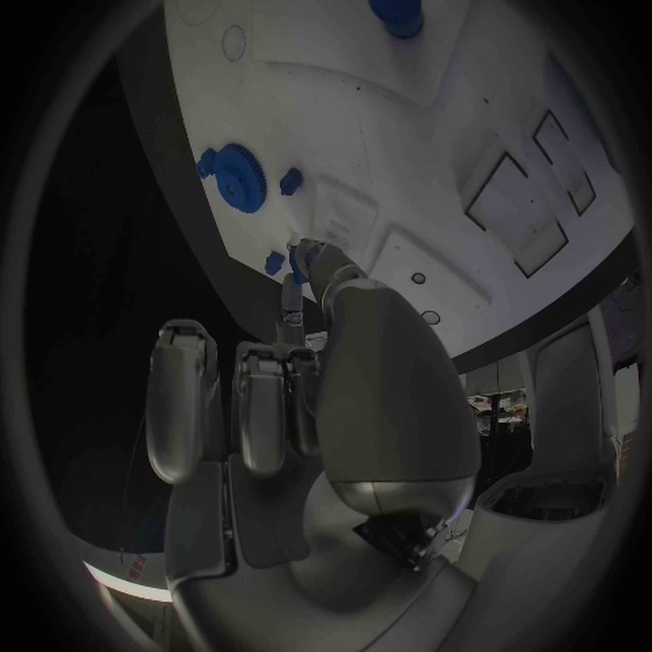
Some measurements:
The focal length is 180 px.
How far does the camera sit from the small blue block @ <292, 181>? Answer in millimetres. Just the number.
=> 130
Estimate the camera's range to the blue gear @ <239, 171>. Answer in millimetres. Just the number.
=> 135
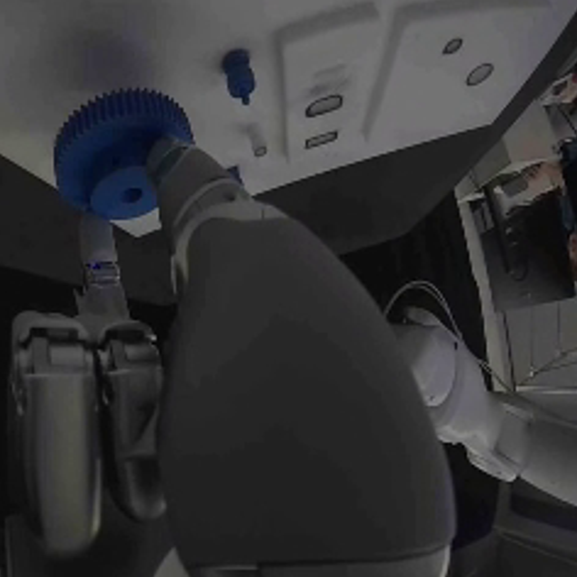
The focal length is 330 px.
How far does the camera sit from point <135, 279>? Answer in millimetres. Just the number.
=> 472
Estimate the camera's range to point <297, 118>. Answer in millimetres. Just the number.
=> 203
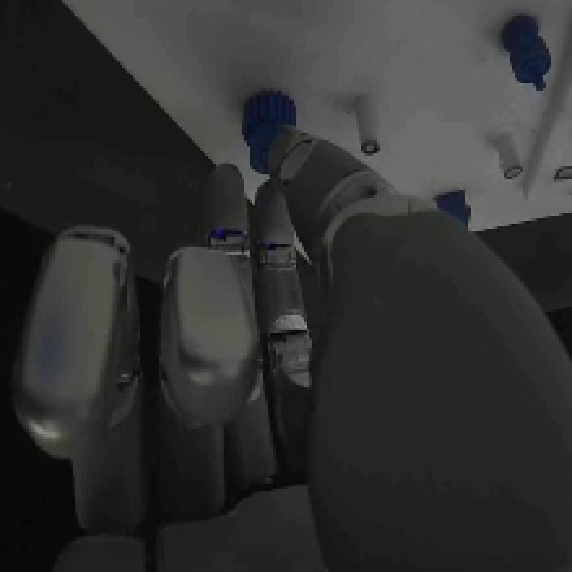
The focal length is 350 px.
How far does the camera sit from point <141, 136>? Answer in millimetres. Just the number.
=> 149
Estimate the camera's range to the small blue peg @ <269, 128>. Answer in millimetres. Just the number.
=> 124
